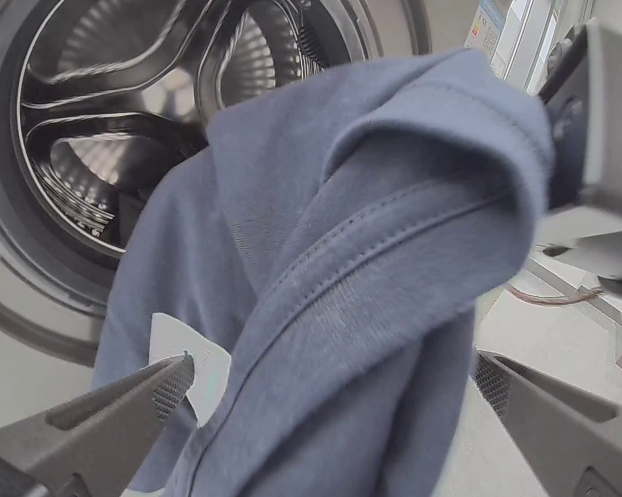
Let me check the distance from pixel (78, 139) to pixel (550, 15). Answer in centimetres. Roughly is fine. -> That's roughly 265 centimetres.
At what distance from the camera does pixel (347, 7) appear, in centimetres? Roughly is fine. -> Depth: 18 centimetres.
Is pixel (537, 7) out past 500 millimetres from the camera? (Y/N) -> Y
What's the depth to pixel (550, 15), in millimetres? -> Estimated at 1265 millimetres.
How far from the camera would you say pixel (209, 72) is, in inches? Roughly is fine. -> Close to 15 inches.
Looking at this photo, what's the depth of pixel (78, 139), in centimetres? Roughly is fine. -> Looks like 37 centimetres.
